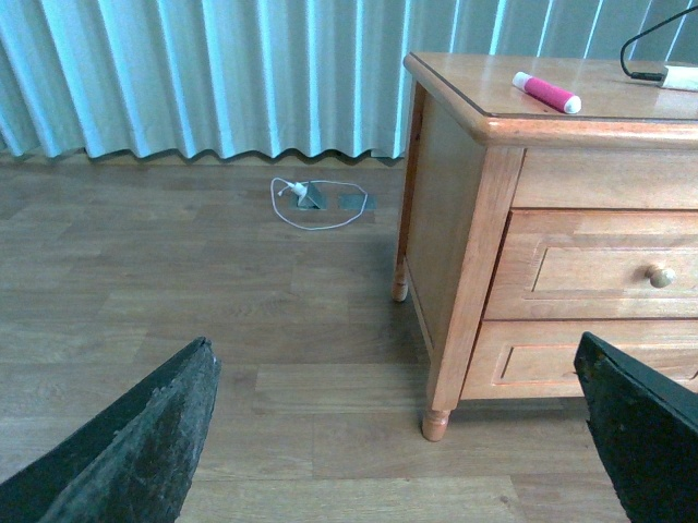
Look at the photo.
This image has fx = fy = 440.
The pink marker located at (546, 93) has a depth from the camera of 42.5 centimeters.
The point at (207, 162) has a depth from the camera of 168.6 centimeters.
The point at (27, 337) has a depth from the camera of 86.2 centimeters.
The point at (506, 137) has a depth from the camera of 38.7 centimeters.
The point at (388, 483) has a depth from the camera of 63.0 centimeters.
The point at (265, 246) has a depth from the camera of 117.4 centimeters.
Seen from the camera, the point at (534, 280) lies at a depth of 49.8 centimeters.
The vector from the point at (534, 280) to the pink marker located at (546, 93) has a length of 20.1 centimeters.
